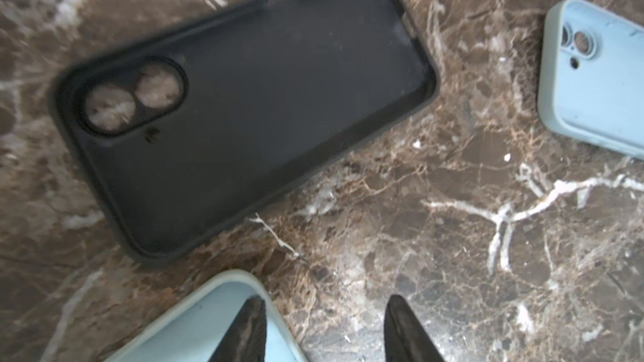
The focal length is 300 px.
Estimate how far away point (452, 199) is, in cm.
15.0
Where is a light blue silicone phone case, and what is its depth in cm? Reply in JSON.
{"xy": [633, 94], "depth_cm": 18.9}
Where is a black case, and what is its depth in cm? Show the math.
Location: (306, 68)
Opposite edges: (88, 180), (410, 19)
Size in the image = sqrt((410 - 88)^2 + (180 - 19)^2) = 360 px
Real size ≈ 15.3 cm
Distance = focal length * real size / size in the image = 300 * 15.3 / 360 = 12.8 cm
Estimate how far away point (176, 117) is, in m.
0.12
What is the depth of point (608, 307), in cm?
16.8
